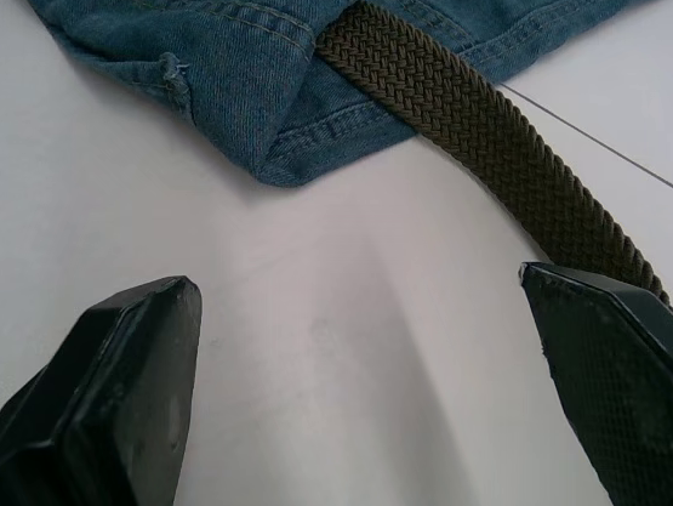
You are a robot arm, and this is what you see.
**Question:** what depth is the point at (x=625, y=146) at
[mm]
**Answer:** approx. 223 mm

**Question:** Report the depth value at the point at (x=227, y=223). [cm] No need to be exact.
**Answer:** approx. 17 cm

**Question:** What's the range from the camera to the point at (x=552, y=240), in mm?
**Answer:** approx. 170 mm

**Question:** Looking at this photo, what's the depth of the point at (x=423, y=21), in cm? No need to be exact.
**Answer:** approx. 22 cm

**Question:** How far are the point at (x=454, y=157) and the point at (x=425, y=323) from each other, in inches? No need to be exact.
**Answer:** approx. 3 in

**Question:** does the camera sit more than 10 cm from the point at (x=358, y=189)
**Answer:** yes

